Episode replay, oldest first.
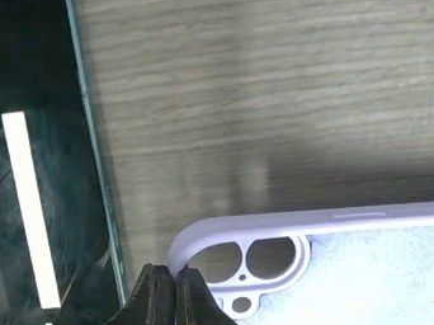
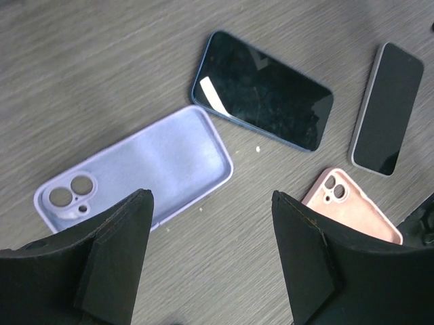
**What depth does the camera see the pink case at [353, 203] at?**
Around 30.4 cm

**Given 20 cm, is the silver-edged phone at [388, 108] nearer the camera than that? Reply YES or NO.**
NO

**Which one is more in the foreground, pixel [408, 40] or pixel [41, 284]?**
Pixel [41, 284]

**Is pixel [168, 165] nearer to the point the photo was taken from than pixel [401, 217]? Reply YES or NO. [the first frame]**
NO

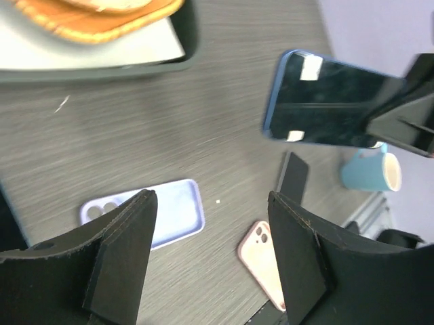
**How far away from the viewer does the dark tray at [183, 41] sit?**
Around 35.1 cm

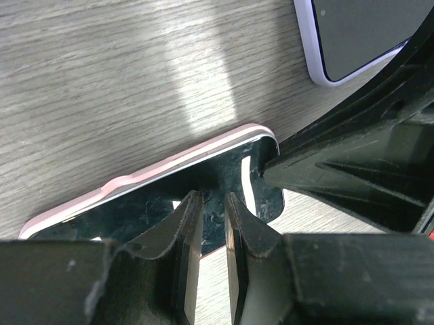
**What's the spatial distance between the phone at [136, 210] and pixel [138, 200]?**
Around 0.6 cm

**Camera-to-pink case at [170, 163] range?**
Around 14.8 cm

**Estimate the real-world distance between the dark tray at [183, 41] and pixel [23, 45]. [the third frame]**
Around 18.0 cm

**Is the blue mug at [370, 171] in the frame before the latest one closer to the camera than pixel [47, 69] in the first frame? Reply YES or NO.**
NO

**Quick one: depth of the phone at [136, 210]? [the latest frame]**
Around 14.3 cm

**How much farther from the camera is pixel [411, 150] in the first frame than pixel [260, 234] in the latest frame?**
10.6 cm

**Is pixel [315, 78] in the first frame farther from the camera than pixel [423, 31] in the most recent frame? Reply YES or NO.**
YES

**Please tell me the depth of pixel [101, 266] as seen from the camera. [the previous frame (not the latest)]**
Around 7.7 cm

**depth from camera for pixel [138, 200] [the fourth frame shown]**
Around 14.2 cm

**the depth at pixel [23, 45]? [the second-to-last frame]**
Around 24.5 cm

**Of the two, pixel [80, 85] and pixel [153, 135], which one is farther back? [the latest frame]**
Pixel [153, 135]

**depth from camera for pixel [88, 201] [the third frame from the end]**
Around 21.2 cm

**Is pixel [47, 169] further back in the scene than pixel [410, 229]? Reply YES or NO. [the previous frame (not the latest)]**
NO

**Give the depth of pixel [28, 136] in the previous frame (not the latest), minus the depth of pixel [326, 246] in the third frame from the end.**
19.1 cm

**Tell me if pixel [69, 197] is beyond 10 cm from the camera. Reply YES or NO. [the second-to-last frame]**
YES

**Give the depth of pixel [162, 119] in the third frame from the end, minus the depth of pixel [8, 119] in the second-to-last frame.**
-3.6 cm

